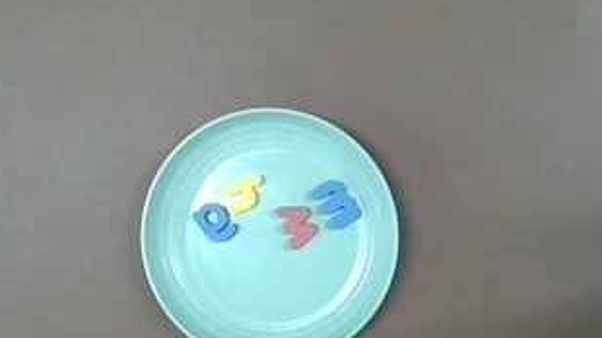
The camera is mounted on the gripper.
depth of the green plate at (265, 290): 602 mm
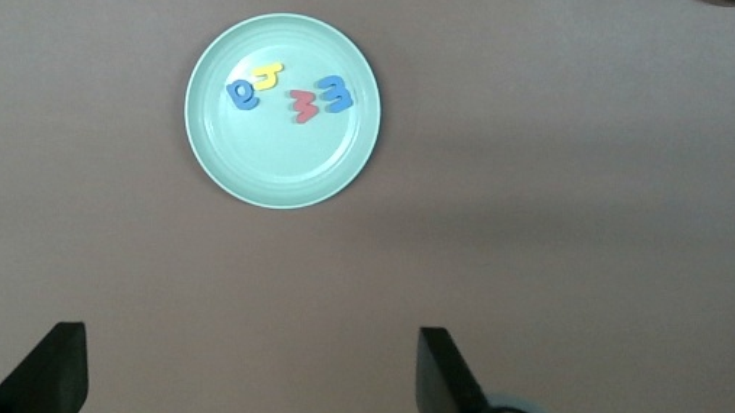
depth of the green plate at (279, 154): 595 mm
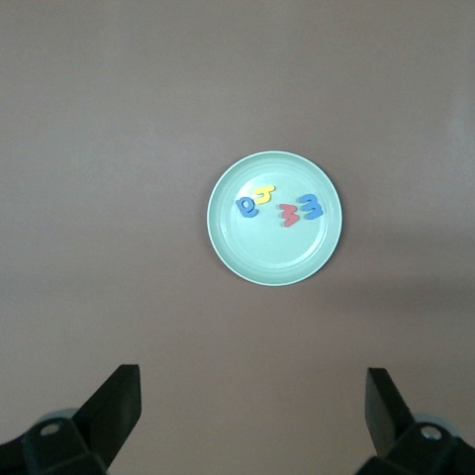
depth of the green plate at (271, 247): 589 mm
